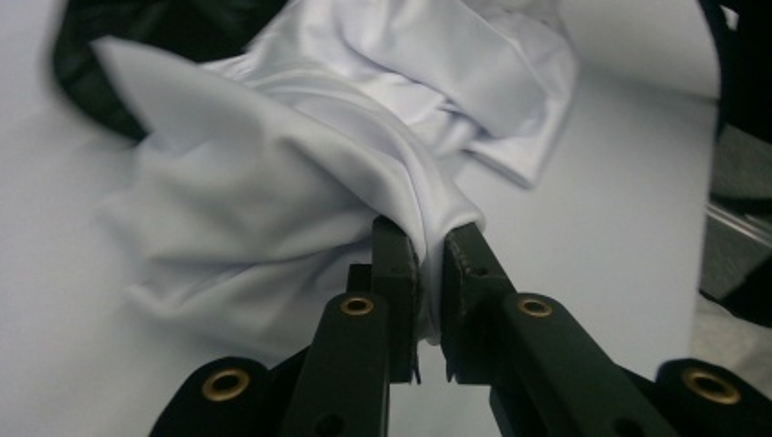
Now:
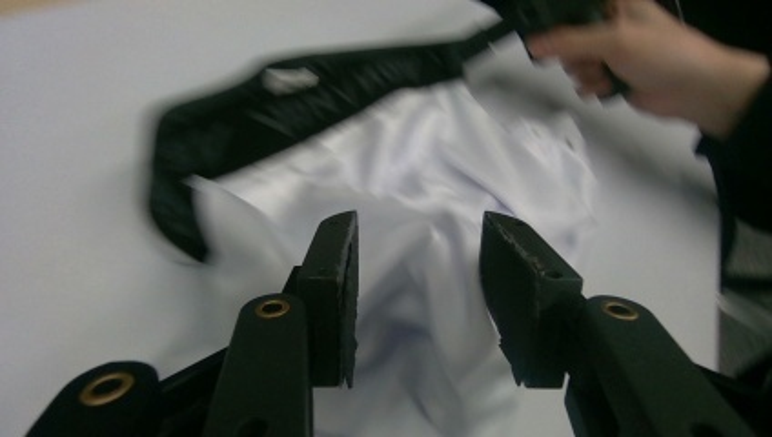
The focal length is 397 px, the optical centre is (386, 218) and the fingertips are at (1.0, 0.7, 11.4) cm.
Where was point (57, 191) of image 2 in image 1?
out of view
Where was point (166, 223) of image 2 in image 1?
[81, 92]
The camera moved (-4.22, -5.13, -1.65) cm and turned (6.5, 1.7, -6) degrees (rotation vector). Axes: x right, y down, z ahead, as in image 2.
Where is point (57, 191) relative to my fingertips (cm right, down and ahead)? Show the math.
Same point in image 1: out of view, so can't triangulate
Depth by eye ≈ 20.9 cm
Right of the camera ≈ -17.5 cm
Down from the camera ≈ -1.4 cm
From the fingertips = (right, down, depth) − fingertips = (-17.5, -1.4, 20.9) − (1.0, 0.7, 11.4) = (-18.5, -2.1, 9.5) cm
Between the fingers? no
